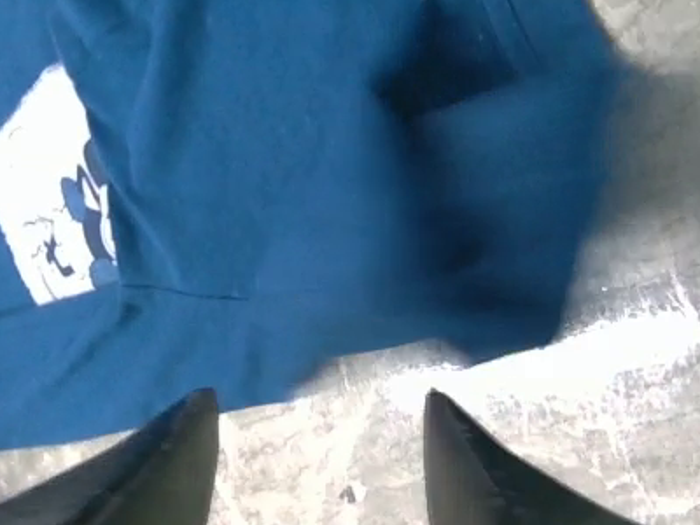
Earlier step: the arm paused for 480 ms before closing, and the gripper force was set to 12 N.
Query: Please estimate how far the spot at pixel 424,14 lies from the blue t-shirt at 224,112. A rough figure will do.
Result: Approx. 4 inches
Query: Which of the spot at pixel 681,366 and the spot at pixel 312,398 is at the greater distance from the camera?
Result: The spot at pixel 312,398
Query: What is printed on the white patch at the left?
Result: Part of a cartoon-like design
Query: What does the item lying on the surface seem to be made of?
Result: It seems to be made of soft fabric.
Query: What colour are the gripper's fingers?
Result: Dark grey or black
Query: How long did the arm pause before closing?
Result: The arm paused for 480 ms.
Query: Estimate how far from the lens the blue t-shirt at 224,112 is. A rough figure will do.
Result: Approx. 11 inches
